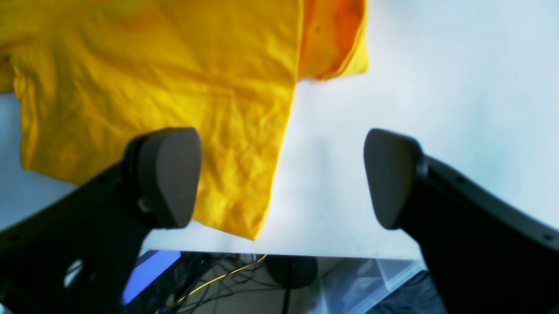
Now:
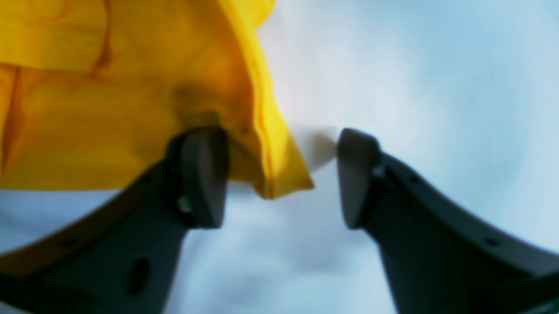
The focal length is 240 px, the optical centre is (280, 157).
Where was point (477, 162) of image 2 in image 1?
out of view
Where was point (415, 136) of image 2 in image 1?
out of view
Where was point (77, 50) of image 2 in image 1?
out of view
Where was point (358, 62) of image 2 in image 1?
out of view
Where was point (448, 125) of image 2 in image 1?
out of view
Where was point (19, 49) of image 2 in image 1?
out of view
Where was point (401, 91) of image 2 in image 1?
out of view
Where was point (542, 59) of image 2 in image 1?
out of view
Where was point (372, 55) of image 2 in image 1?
out of view
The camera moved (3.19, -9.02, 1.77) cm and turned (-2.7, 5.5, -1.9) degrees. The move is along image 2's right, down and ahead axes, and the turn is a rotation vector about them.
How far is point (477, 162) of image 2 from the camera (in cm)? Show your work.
In image 1: out of view, so can't triangulate
Depth ≈ 11.7 cm
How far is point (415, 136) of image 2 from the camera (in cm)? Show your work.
In image 1: out of view, so can't triangulate
Depth ≈ 11.7 cm
